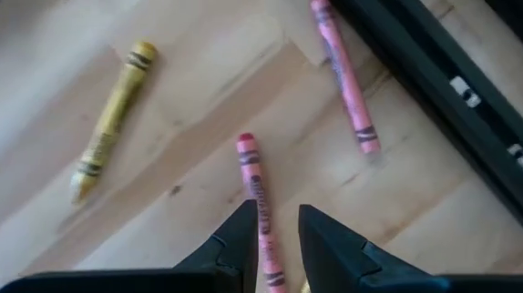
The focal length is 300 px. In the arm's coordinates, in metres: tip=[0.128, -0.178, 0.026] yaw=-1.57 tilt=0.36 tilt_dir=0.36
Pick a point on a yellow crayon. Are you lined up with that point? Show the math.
Yellow crayon: pixel (143, 54)
Going straight down, the gripper lands at: (288, 199)
Offset right in the image ≈ -0.074 m
Offset up in the image ≈ 0.074 m
Image right, in the arm's axes = (cos(yaw), sin(yaw)) = (cos(-1.57), sin(-1.57)) = (0.001, -1.000)
Image up, in the arm's axes = (-sin(yaw), cos(yaw)) = (1.000, 0.001)
Move = offset right * image right + offset up * image up = -0.074 * (0.001, -1.000) + 0.074 * (1.000, 0.001) = (0.074, 0.074) m
New position = tip + move = (0.128, -0.178) + (0.074, 0.074) = (0.202, -0.104) m
Length of the move = sqrt(0.074^2 + 0.074^2) = 0.105 m
Lined up (within 0.02 m)? 0.105 >= 0.02, so no
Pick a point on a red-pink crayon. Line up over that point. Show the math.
Red-pink crayon: pixel (248, 151)
Going straight down, the gripper lands at: (288, 199)
Offset right in the image ≈ -0.020 m
Offset up in the image ≈ 0.024 m
Image right, in the arm's axes = (cos(yaw), sin(yaw)) = (cos(-1.57), sin(-1.57)) = (0.001, -1.000)
Image up, in the arm's axes = (-sin(yaw), cos(yaw)) = (1.000, 0.001)
Move = offset right * image right + offset up * image up = -0.020 * (0.001, -1.000) + 0.024 * (1.000, 0.001) = (0.024, 0.020) m
New position = tip + move = (0.128, -0.178) + (0.024, 0.020) = (0.152, -0.158) m
Length of the move = sqrt(0.024^2 + 0.020^2) = 0.031 m
Lined up already (within 0.02 m)? 0.031 >= 0.02, so no
